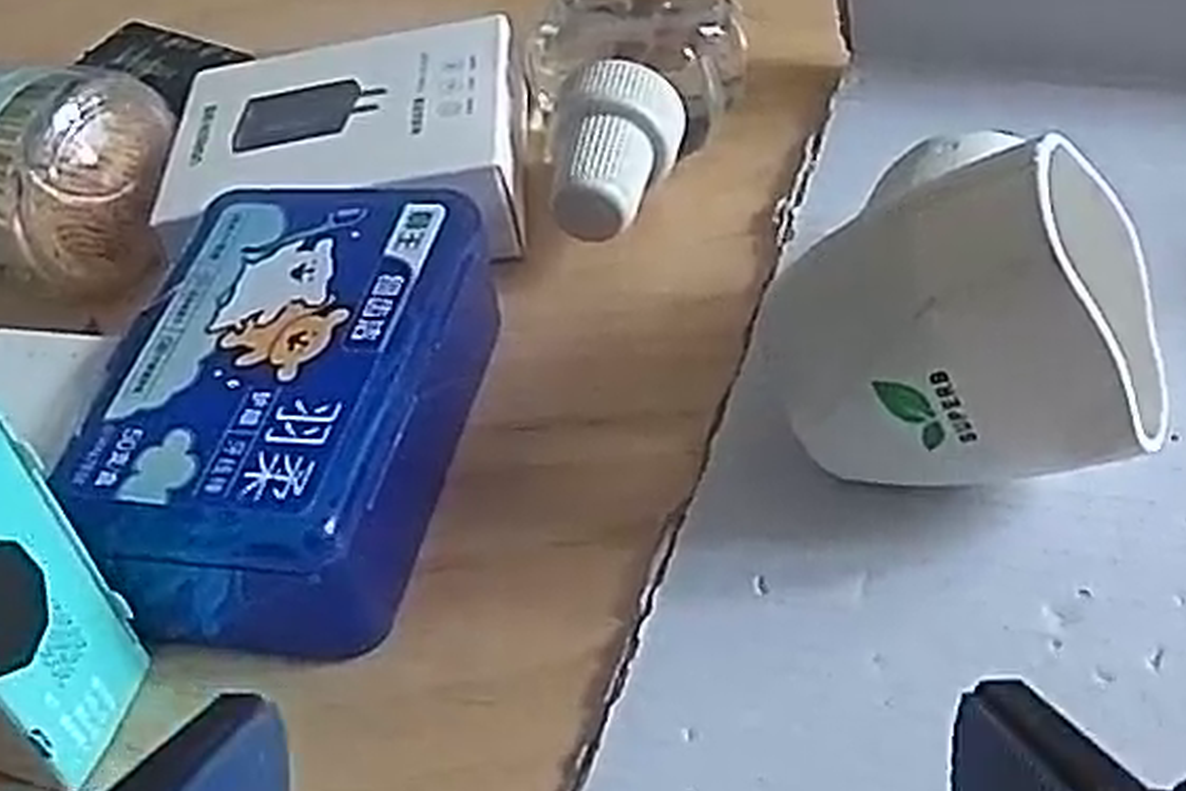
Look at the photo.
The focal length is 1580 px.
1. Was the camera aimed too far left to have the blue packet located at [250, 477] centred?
no
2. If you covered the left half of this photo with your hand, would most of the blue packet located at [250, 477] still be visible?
no
